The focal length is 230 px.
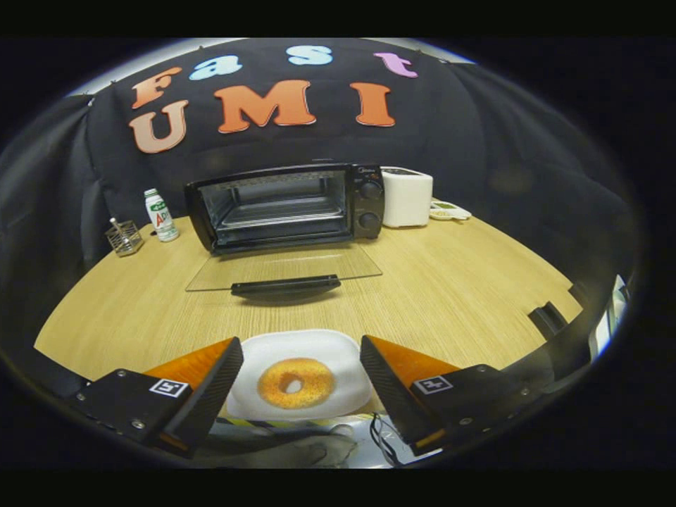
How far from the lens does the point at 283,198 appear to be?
0.566 m

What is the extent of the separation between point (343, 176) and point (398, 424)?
0.396 metres

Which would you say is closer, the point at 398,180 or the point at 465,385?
the point at 465,385

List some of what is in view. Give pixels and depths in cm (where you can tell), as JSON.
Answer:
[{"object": "black toaster oven", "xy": [285, 205], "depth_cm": 51.0}, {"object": "dark handle", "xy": [285, 286], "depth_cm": 29.2}, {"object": "little wire holder", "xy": [125, 237]}, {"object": "small white bottle", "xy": [160, 215], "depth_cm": 47.7}, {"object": "white plate", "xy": [330, 353], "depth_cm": 24.0}, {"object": "golden donut", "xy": [296, 382], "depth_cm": 20.5}]

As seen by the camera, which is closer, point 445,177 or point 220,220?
point 220,220

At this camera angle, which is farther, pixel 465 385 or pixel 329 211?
pixel 329 211

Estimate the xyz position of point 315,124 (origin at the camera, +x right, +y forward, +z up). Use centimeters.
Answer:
(-6.4, 74.5, 56.6)

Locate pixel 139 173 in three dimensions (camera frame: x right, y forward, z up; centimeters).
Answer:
(-86.8, 68.6, 44.1)

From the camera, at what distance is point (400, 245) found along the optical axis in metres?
0.457

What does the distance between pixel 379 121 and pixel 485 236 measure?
63.9 cm

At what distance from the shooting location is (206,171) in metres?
0.774

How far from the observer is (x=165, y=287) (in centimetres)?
34.0

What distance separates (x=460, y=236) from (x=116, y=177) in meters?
1.398

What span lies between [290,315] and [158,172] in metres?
0.963

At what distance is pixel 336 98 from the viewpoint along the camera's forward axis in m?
0.690

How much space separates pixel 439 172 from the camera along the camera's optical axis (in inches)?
36.44

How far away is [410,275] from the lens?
14.52 inches

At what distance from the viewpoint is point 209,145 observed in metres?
0.711
